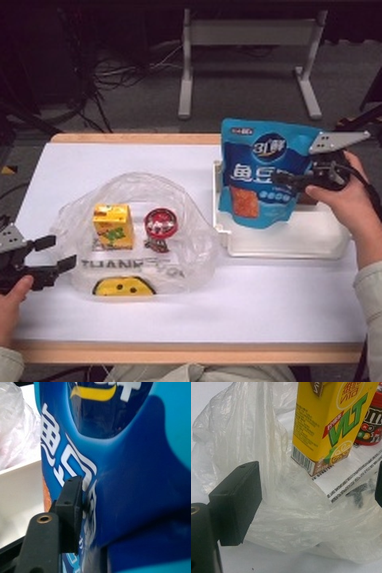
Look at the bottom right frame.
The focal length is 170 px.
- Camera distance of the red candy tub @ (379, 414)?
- 19.6cm
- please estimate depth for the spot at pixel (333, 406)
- 13.3cm
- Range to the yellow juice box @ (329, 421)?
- 14.3cm
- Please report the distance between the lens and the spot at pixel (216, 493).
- 7.2cm
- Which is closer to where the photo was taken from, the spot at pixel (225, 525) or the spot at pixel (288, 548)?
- The spot at pixel (225, 525)
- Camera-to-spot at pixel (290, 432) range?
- 24.4cm
